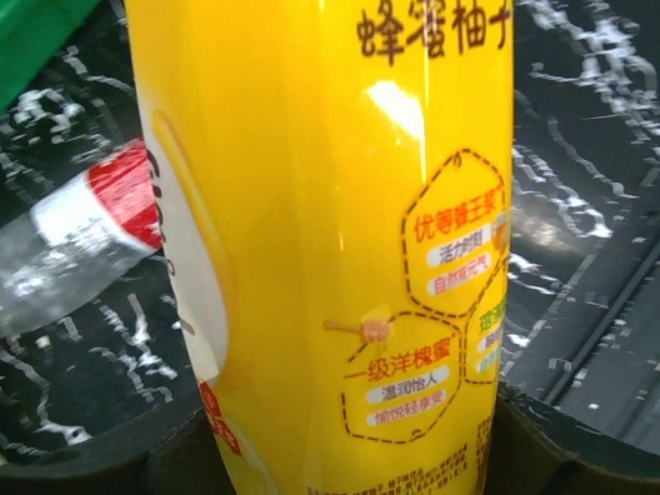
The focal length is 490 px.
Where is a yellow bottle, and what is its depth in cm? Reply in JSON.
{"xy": [329, 136], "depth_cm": 5.7}
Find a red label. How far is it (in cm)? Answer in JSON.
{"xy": [120, 183], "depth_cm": 27.9}
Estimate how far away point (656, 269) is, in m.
0.362
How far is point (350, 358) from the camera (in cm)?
6.8
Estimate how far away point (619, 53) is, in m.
0.384
